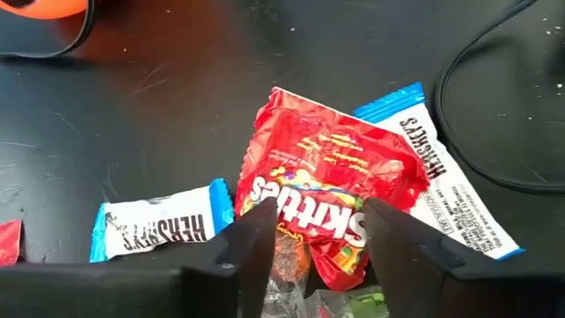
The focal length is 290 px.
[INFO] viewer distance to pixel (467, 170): 13.0 cm
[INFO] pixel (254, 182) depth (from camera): 11.6 cm
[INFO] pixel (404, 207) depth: 11.0 cm
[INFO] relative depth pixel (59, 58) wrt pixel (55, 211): 4.5 cm
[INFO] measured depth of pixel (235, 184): 15.7 cm
